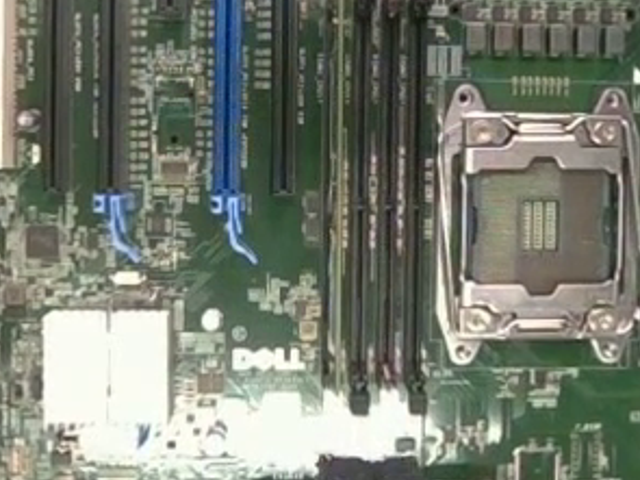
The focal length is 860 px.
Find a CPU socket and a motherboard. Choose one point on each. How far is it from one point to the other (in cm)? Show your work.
CPU socket: pixel (541, 233), depth ≈ 32.0 cm
Motherboard: pixel (354, 142), depth ≈ 31.8 cm
Difference in the image plane ≈ 7.8 cm
Depth difference = 32.0 - 31.8 = 0.2 cm
Total distance = sqrt(difference in the image plane^2 + depth difference^2) = sqrt(7.8^2 + 0.2^2) = 7.8 cm
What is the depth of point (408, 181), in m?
0.318
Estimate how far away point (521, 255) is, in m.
0.320
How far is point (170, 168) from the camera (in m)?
0.315
